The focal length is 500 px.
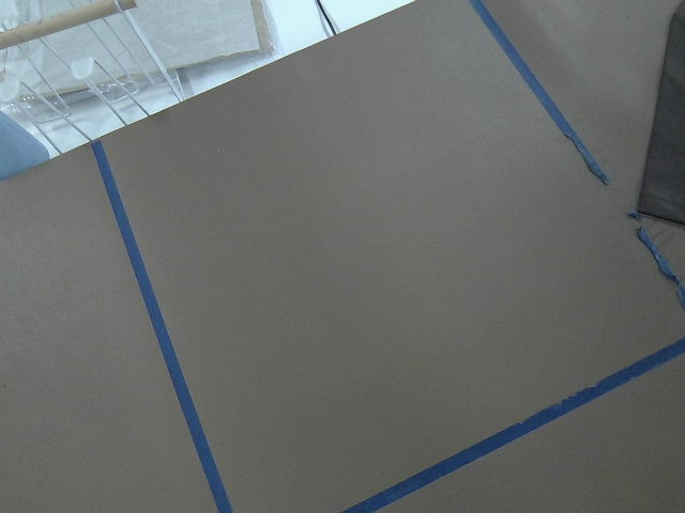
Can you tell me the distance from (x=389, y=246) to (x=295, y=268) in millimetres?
83

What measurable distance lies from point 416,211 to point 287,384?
0.609ft

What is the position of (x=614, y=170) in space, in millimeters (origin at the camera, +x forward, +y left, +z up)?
(440, -240, 79)

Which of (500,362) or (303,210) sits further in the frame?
(303,210)

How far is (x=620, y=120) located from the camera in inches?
17.84

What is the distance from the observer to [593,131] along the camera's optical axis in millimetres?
452

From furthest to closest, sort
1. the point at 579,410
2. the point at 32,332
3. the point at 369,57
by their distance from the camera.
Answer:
the point at 369,57, the point at 32,332, the point at 579,410

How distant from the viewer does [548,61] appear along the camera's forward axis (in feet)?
1.560

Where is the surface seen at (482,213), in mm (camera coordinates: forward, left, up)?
(436, -122, 41)

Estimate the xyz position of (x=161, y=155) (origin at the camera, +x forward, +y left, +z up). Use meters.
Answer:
(0.474, 0.173, 0.099)

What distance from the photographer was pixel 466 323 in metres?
0.410

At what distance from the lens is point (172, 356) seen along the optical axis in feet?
1.371

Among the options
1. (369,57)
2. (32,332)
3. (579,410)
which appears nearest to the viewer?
(579,410)

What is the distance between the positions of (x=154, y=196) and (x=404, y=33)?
0.951 ft

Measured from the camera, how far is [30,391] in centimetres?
41.7

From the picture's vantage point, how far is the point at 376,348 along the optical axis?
408mm

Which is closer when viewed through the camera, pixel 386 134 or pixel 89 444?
pixel 89 444

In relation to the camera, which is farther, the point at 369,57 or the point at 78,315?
the point at 369,57

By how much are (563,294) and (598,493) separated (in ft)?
0.496

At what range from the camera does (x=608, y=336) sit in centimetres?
39.9

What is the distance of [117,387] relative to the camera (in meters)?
0.413

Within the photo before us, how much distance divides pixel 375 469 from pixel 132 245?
0.285 meters

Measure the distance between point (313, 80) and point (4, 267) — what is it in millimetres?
335
